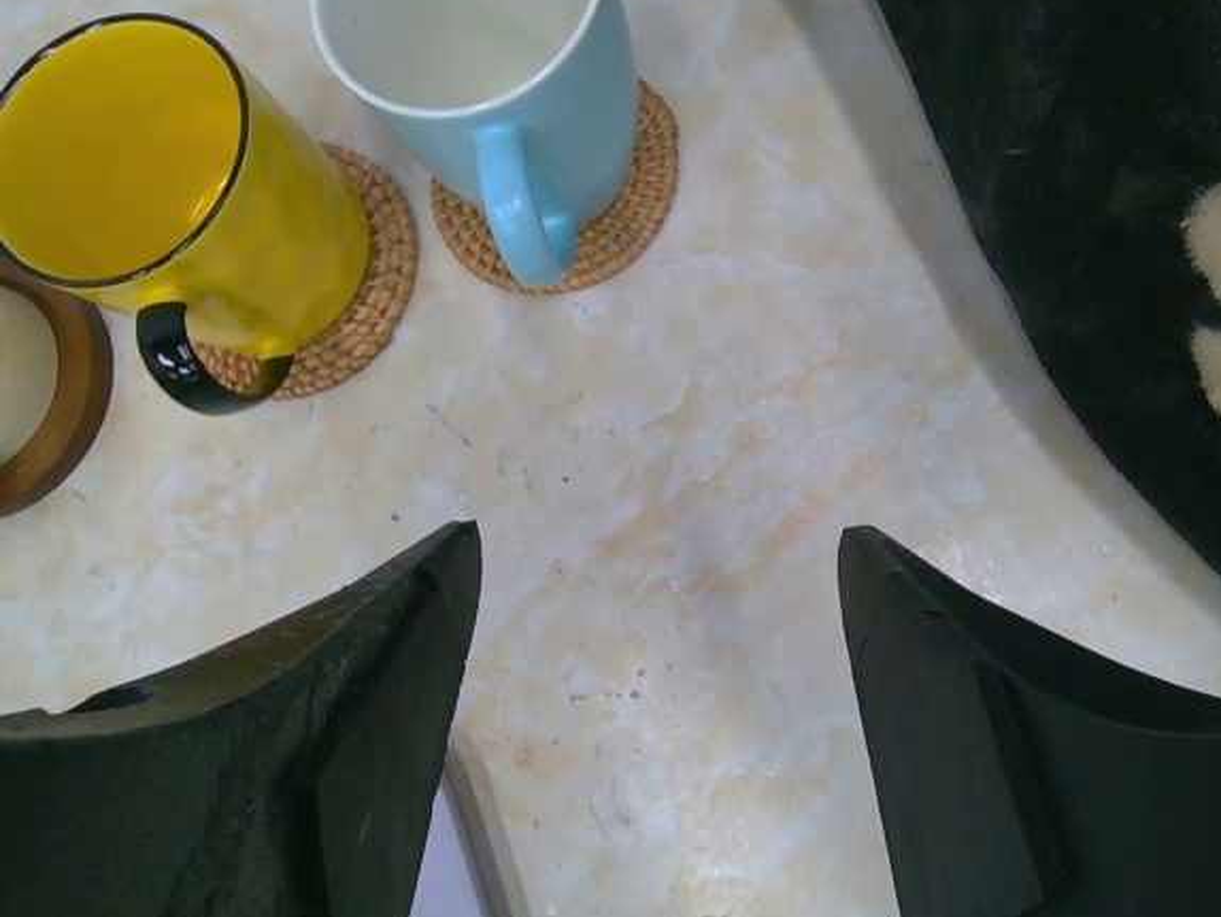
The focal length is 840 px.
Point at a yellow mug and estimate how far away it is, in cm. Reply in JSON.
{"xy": [160, 156], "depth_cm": 29.5}
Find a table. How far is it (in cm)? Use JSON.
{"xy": [703, 464], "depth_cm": 29.7}
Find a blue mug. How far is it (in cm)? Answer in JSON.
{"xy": [477, 41], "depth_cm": 28.3}
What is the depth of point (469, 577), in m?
0.14
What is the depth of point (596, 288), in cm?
31.4
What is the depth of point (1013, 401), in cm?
28.8
